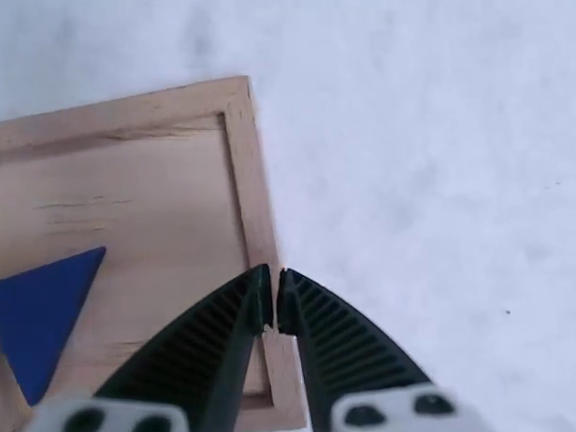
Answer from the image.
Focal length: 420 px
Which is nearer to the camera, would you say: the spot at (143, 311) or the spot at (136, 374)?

The spot at (136, 374)

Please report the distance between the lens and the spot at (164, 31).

14.2 cm

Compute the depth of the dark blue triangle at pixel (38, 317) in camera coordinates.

15.4 cm

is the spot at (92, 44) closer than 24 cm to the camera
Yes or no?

Yes

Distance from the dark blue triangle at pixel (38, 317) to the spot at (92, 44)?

9.8 cm

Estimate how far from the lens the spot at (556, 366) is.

14.8 cm

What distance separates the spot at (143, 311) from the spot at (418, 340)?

10.0 cm

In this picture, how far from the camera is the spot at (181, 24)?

14.1 cm

